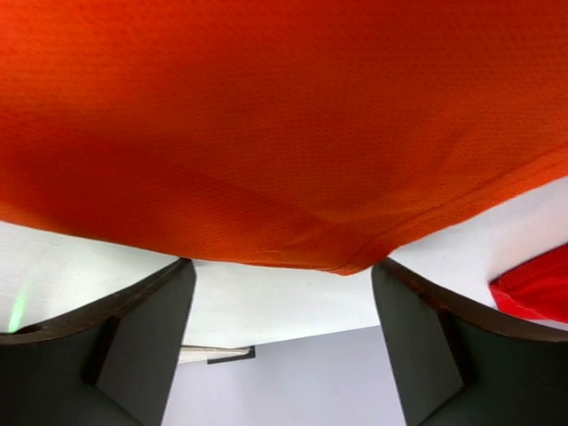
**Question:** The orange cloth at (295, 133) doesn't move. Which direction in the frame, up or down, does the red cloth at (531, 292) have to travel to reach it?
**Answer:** Up

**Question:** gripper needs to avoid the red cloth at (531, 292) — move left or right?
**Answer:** Left

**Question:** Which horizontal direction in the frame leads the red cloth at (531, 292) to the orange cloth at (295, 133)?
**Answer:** Left

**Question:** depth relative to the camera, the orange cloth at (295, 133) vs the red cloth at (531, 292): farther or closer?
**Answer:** Closer

